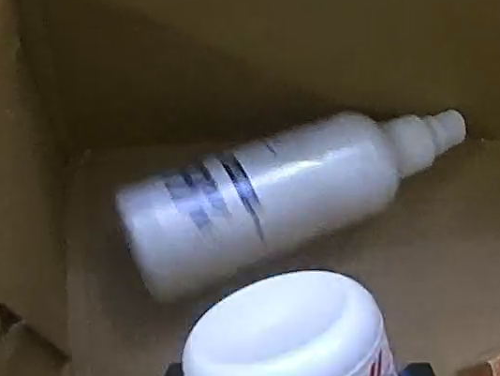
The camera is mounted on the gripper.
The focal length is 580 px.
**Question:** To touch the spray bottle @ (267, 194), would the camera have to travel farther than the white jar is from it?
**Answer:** Yes.

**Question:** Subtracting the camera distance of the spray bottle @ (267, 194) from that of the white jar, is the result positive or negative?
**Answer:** Negative.

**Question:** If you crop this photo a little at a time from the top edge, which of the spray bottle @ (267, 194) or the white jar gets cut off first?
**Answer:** The spray bottle.

